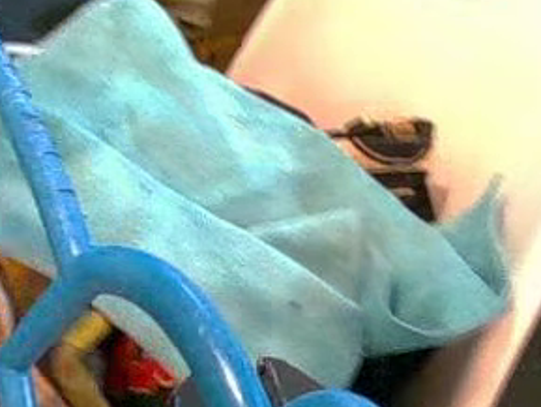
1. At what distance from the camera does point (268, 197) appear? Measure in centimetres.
36.5 centimetres
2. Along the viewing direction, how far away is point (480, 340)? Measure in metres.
0.357 metres
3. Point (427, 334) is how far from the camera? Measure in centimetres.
34.4 centimetres
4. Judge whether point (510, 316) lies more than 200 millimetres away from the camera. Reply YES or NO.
YES
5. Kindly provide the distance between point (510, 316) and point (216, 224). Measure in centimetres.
13.9 centimetres
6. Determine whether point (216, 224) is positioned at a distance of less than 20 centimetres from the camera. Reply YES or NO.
NO
